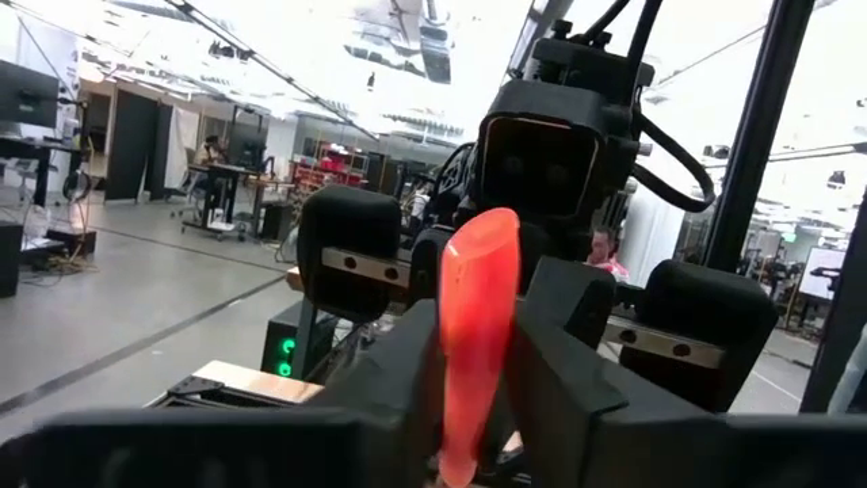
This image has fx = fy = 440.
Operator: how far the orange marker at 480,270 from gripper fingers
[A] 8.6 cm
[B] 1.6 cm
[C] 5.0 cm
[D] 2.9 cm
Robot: D
